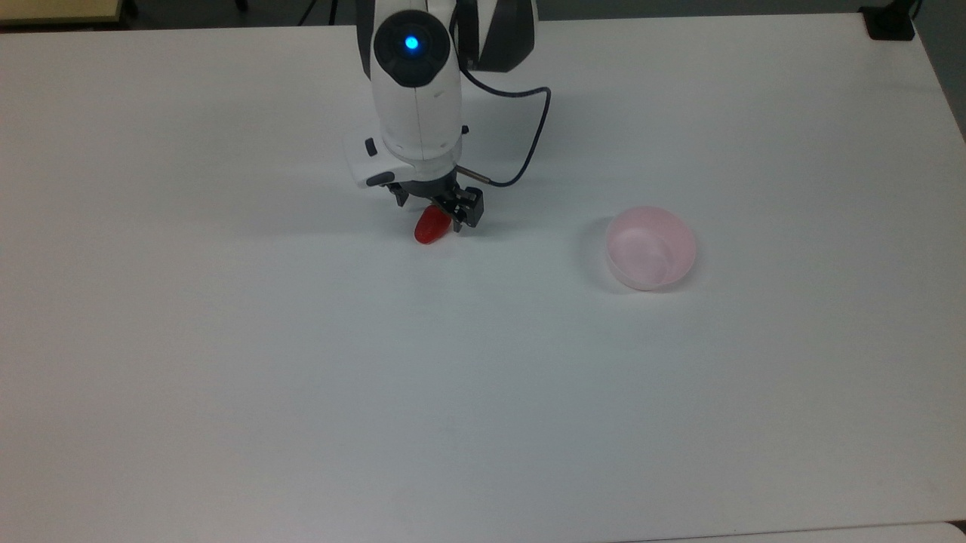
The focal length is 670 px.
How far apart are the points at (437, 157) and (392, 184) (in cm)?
19.1
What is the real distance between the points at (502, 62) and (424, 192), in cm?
17.9
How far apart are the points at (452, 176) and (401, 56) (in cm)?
21.3
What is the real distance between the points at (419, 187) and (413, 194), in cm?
2.5
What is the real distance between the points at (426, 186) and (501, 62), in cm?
16.6
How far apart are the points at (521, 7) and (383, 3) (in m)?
0.135
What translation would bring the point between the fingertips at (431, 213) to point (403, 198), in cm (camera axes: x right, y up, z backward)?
-3.7, 1.9, 0.9
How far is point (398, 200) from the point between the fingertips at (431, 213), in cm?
4.8
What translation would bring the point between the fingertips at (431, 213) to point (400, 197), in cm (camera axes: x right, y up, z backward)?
-4.0, 1.9, 1.9
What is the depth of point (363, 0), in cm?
67.5
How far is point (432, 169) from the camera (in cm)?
72.5
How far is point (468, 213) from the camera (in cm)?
83.8
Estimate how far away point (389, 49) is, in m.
0.596
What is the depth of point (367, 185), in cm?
73.5
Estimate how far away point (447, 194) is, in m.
0.819
